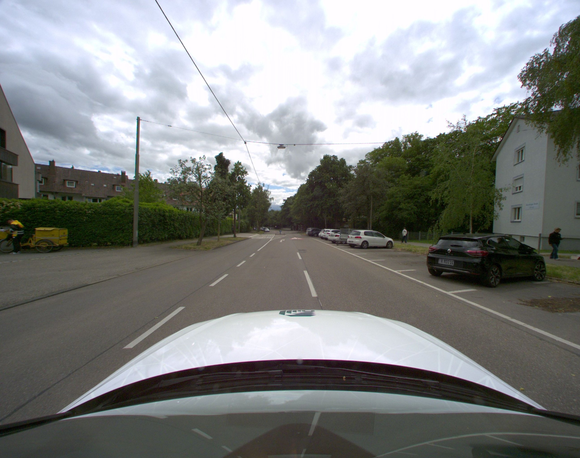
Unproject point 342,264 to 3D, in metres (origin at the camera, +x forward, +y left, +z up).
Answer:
(9.19, -2.07, -1.53)

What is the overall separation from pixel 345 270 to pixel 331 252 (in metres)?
6.39

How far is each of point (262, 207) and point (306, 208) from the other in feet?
74.7

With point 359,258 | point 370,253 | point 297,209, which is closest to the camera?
point 359,258

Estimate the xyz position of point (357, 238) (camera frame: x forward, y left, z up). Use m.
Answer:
(17.16, -4.98, -0.81)

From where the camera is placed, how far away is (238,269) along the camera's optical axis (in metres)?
8.14

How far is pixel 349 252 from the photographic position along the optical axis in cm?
1400

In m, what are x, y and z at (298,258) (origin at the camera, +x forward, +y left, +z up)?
(11.00, -0.24, -1.55)

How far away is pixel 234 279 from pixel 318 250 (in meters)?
9.02

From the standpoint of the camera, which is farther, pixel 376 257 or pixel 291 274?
pixel 376 257

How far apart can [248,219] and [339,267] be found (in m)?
55.5

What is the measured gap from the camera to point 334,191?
118ft

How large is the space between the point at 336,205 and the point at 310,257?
3130 centimetres

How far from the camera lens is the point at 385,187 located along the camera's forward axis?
23.9m

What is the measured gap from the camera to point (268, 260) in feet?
33.9

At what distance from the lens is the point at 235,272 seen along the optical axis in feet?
24.8

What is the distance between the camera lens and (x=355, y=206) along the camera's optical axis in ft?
83.7

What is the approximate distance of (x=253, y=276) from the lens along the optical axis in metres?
6.89

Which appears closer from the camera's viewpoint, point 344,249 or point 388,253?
point 388,253

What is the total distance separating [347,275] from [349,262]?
8.94ft

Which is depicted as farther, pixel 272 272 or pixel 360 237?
pixel 360 237

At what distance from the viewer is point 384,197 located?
24859 mm

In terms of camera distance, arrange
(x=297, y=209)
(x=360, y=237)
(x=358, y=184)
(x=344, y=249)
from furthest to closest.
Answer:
(x=297, y=209), (x=358, y=184), (x=360, y=237), (x=344, y=249)
